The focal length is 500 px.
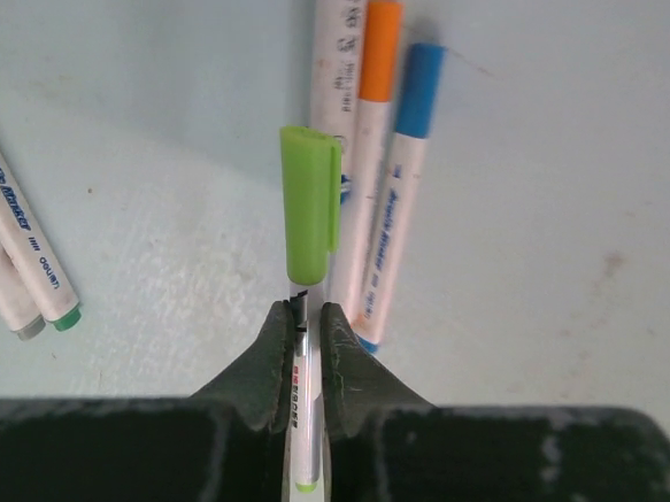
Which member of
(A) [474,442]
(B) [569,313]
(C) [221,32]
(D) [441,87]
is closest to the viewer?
(A) [474,442]

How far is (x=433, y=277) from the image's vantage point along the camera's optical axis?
0.21m

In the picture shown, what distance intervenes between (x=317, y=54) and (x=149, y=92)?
0.06 metres

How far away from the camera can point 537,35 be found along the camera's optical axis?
0.18 meters

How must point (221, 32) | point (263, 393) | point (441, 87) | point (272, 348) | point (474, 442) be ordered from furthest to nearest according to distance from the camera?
point (441, 87), point (221, 32), point (272, 348), point (263, 393), point (474, 442)

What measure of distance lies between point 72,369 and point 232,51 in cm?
14.0

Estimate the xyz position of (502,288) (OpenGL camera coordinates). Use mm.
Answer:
(75, -17, -224)

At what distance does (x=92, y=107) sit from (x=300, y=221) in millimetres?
85

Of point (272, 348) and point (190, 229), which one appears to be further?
point (190, 229)

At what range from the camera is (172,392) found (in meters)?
0.21

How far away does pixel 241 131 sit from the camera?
0.17 m

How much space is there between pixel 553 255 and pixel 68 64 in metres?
0.20

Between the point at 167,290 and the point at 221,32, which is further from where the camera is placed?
the point at 167,290

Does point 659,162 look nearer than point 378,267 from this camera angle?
No

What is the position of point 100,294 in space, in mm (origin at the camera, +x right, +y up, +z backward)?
(-89, -17, -184)

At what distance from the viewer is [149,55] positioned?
0.15 meters

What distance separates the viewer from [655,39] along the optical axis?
7.39 inches

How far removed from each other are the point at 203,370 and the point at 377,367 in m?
0.13

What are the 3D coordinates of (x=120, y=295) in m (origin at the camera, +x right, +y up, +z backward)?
(-0.083, -0.017, -0.186)

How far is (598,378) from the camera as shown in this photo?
26.4cm

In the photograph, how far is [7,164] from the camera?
15.6cm

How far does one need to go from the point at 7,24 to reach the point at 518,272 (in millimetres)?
210

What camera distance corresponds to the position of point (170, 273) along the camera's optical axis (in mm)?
187
